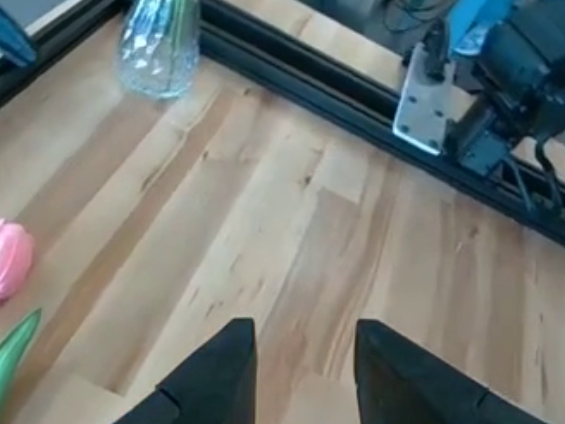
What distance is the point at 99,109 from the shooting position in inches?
17.45

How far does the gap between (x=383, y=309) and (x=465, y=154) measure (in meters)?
0.191

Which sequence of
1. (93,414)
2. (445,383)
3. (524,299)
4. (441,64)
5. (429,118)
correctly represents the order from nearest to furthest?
(445,383), (93,414), (524,299), (429,118), (441,64)

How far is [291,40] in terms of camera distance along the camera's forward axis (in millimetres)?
577

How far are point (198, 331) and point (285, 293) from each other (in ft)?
0.238

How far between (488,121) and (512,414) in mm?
472

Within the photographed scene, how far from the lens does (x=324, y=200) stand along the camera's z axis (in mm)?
471

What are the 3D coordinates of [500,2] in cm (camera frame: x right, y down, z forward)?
(55.9, -53.6, 149.1)

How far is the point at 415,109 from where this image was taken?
0.568 metres

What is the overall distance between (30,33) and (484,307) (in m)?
0.428

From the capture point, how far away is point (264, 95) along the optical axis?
53.2 centimetres

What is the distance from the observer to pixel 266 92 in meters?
0.538

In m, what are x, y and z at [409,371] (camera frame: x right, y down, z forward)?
(0.018, 0.023, 0.081)

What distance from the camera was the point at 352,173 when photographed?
50.6 centimetres

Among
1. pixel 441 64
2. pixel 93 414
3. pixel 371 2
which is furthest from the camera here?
pixel 371 2

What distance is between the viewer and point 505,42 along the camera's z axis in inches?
18.48

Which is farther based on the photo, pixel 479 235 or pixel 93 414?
pixel 479 235

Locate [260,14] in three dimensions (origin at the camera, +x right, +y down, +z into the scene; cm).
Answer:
(-2.4, -21.4, 62.4)

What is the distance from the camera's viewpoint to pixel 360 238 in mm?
457

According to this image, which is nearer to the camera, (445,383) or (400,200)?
(445,383)

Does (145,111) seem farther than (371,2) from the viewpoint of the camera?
No

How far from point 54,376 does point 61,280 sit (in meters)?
0.063

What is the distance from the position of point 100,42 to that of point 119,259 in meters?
0.229
